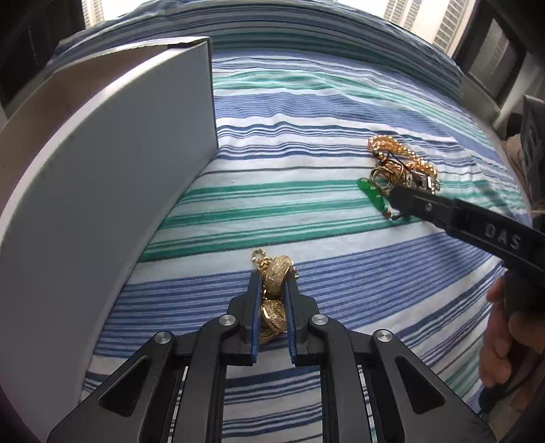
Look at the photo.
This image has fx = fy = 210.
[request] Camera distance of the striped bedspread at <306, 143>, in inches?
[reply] It's 7.1 in away.
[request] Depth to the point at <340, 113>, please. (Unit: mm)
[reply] It's about 211 mm away.
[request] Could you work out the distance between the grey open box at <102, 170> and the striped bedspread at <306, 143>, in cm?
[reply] They're about 16.4 cm apart.
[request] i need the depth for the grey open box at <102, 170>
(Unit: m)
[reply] It's 0.068 m away.
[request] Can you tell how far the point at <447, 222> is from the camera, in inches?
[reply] I'd say 4.6 in.
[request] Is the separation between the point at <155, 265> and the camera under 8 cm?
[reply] no
